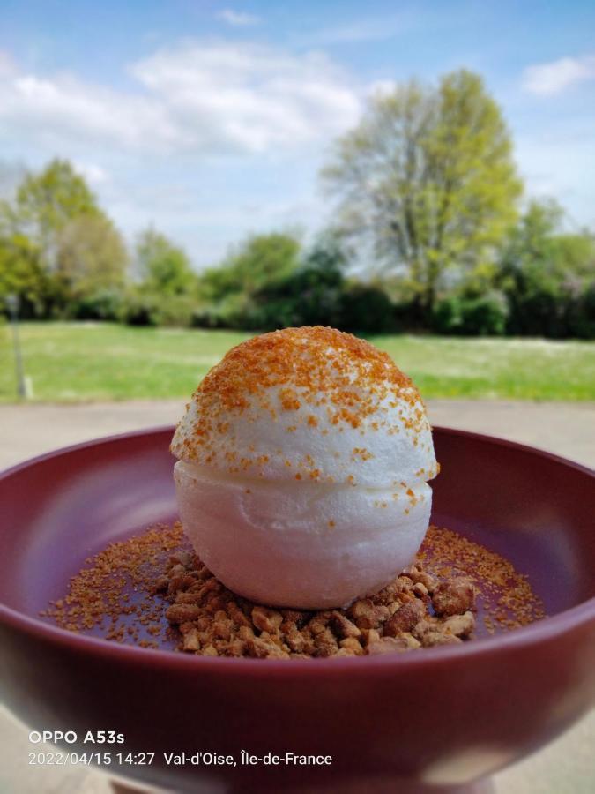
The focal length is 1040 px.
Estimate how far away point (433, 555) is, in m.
0.32
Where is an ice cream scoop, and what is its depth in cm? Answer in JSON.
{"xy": [306, 469], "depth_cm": 26.4}
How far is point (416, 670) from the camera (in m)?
0.21
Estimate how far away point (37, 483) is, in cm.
32.4
